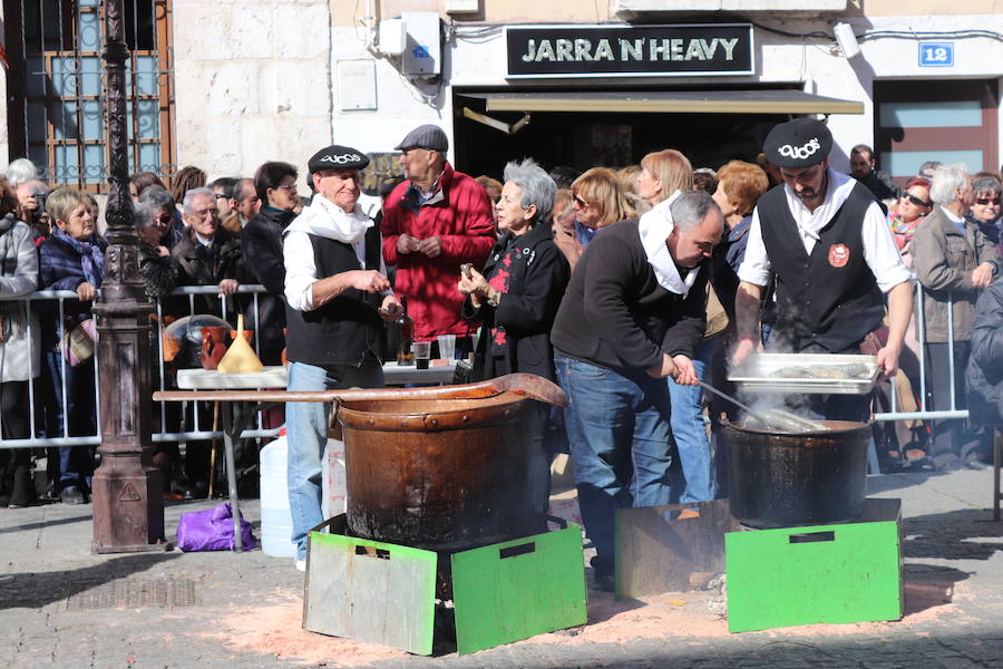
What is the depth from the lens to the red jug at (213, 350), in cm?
1310.0
